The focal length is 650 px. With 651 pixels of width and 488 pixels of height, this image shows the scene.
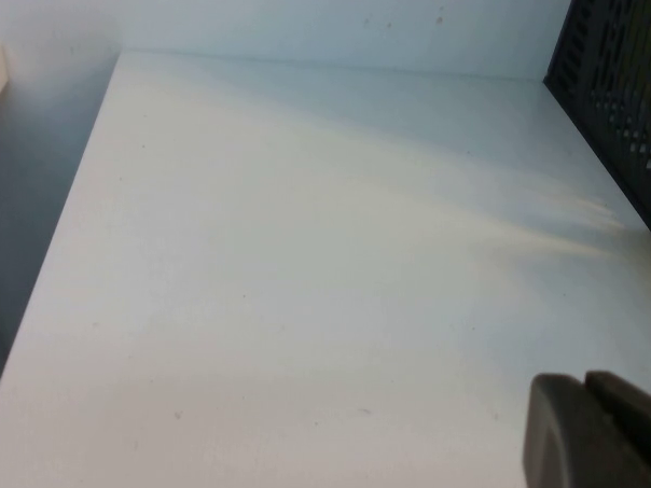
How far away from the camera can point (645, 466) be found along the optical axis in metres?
0.08

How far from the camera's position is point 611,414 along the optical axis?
9.4cm

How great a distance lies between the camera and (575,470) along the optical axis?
8.0 centimetres

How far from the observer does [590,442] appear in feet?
0.28

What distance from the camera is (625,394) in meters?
0.10

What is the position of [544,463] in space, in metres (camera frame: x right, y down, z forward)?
(0.033, 0.034, 0.100)

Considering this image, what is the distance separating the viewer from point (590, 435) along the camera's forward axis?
0.287 feet

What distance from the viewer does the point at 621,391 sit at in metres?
0.10

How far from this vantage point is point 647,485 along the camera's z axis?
0.08 meters
